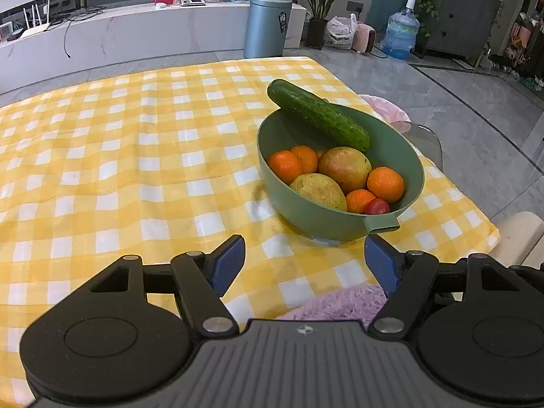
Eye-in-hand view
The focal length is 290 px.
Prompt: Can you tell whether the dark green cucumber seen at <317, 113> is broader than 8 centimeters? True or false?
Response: False

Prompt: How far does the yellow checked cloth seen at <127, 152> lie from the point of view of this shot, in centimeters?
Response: 35.8 centimeters

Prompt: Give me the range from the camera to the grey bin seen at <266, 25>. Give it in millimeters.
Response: 1515 millimeters

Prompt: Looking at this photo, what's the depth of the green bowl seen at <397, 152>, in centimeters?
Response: 37.1 centimeters

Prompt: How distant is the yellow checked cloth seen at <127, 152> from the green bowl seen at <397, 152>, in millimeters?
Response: 373 millimeters

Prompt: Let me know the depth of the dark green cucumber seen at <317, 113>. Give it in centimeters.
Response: 34.2 centimeters

